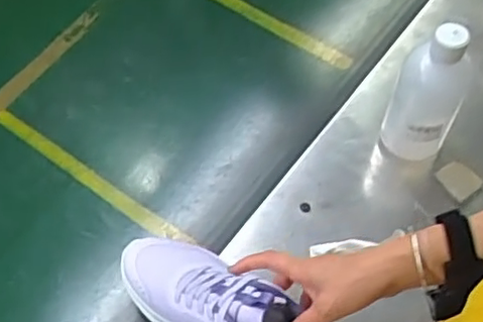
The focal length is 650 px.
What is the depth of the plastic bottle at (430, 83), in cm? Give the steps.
Edges: (455, 23), (404, 160)
Real size ≈ 17.2 cm
Size in the image = √((455 - 404)² + (160 - 23)²) = 146 px
Depth = focal length × real size / size in the image = 650 × 17.2 / 146 = 76.6 cm
